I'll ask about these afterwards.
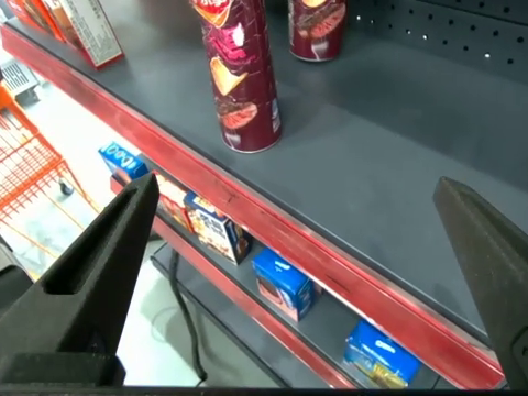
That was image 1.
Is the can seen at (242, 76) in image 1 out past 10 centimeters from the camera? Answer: yes
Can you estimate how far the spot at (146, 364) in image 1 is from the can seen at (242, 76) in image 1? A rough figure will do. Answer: Looks like 117 centimeters.
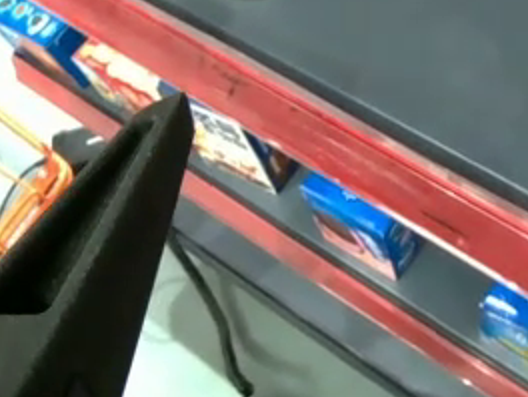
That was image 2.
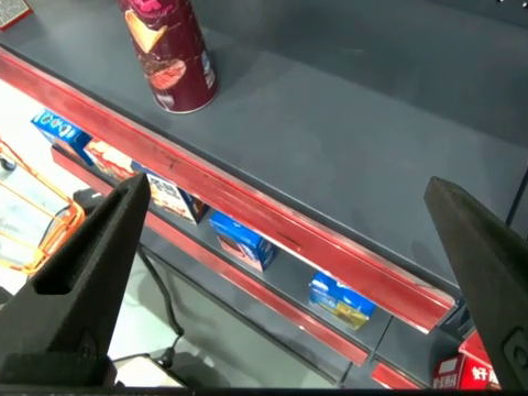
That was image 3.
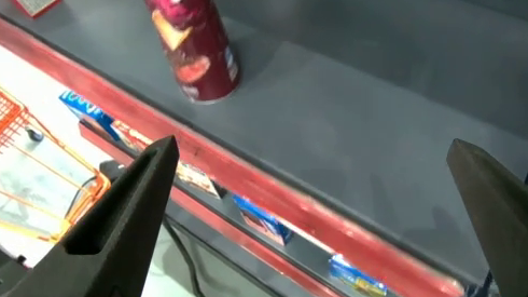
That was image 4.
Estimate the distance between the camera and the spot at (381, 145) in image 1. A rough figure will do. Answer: That's 36 centimeters.
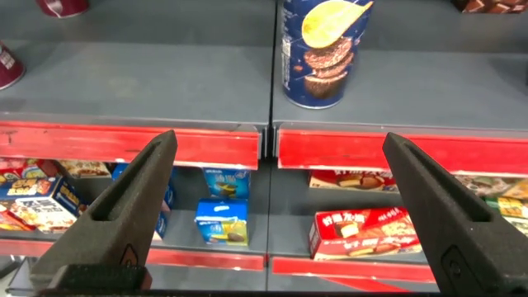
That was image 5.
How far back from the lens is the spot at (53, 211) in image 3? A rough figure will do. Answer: About 149 centimeters from the camera.
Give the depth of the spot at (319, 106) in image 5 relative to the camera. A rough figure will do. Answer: Maybe 28 centimeters.
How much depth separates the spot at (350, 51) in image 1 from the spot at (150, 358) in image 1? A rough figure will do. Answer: Estimated 74 centimeters.
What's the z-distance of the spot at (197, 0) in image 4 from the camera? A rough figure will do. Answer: The camera is 27 centimeters from the spot at (197, 0) in image 4.
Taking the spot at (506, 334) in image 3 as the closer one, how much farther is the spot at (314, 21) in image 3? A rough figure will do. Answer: My estimate is 32 centimeters.
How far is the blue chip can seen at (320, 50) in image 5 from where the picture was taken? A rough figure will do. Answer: The camera is 23 centimeters from the blue chip can seen at (320, 50) in image 5.
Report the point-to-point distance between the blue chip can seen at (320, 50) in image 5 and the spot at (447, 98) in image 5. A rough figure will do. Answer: roughly 16 centimeters
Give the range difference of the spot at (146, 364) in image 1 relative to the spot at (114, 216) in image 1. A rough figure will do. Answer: About 110 centimeters further away.
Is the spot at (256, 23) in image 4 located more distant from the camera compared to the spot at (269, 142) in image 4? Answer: yes
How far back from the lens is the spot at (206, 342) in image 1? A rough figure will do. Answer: About 122 centimeters.
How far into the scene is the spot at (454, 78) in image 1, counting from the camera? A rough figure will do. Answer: 41 centimeters or so.
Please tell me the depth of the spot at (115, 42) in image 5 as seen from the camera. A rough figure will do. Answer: 36 centimeters from the camera.
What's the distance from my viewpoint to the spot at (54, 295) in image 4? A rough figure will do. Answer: Its depth is about 7 centimeters.
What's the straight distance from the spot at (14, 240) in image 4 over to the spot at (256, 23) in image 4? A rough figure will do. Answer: Approximately 153 centimeters.
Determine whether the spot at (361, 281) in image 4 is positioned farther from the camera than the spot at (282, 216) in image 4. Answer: yes
